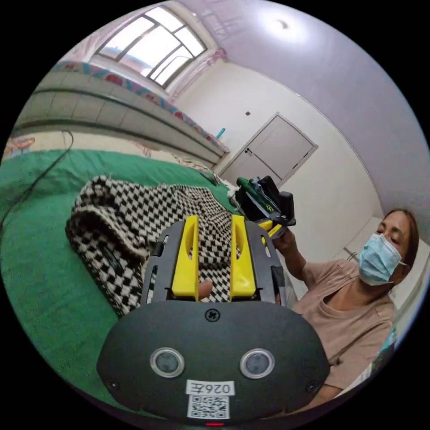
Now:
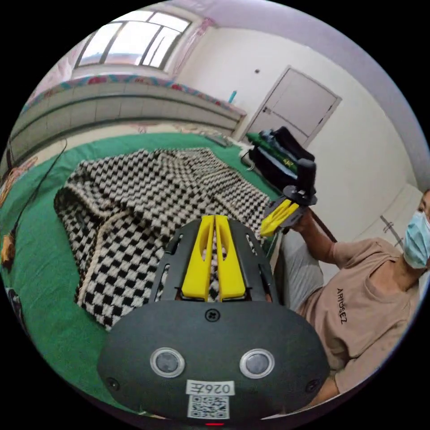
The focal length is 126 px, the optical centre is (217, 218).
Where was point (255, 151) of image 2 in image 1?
[241, 194]
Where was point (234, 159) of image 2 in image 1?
[225, 199]
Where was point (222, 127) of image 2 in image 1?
[206, 160]
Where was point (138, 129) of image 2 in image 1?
[143, 150]
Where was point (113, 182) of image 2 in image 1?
[139, 216]
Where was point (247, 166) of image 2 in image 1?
[234, 206]
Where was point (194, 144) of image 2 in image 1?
[194, 181]
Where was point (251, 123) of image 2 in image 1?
[233, 161]
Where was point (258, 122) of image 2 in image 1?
[239, 161]
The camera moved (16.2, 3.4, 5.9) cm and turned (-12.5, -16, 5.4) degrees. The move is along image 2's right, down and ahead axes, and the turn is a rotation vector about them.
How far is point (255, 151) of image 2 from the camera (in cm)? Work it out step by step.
Same point in image 1: (241, 194)
Lens distortion: too large to triangulate
Estimated depth ≈ 73.5 cm
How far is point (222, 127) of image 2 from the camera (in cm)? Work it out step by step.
Same point in image 1: (206, 160)
Lens distortion: too large to triangulate
Estimated depth ≈ 194.4 cm
